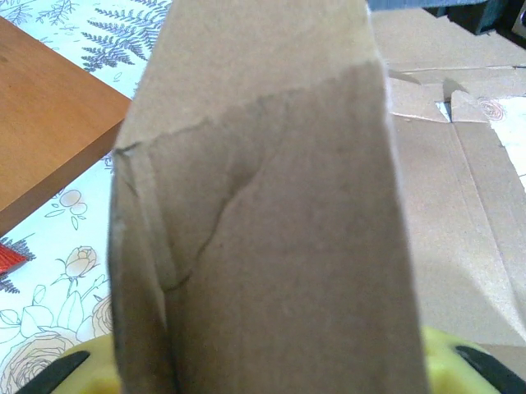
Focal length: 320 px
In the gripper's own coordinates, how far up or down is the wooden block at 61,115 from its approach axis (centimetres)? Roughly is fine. 3 up
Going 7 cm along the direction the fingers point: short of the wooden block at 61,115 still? yes
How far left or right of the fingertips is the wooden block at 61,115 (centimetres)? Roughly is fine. 14 left
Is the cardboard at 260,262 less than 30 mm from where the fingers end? no
